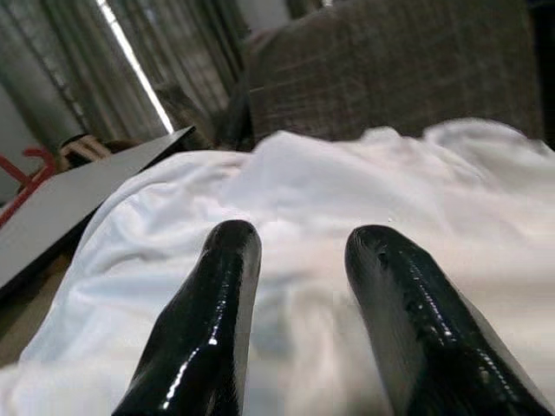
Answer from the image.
Operator: Which is nearer to the camera, would you say: the spot at pixel 62,326 or the spot at pixel 493,290?
Robot: The spot at pixel 493,290.
Operator: I need to know if the white cloth at pixel 329,199 is closer than 10 inches to the camera.
Robot: Yes.
Operator: Who's farther from the camera here, the spot at pixel 198,156 or the spot at pixel 516,134?
Robot: The spot at pixel 198,156.
Operator: Which has the lower depth value, the spot at pixel 479,43 or the spot at pixel 270,73?
Robot: The spot at pixel 479,43.
Operator: Now find how far the spot at pixel 479,43 is from the white cloth at pixel 329,199.
Robot: 12 inches.
